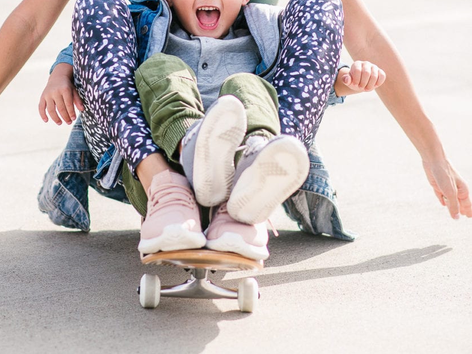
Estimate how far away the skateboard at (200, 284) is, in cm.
319.3
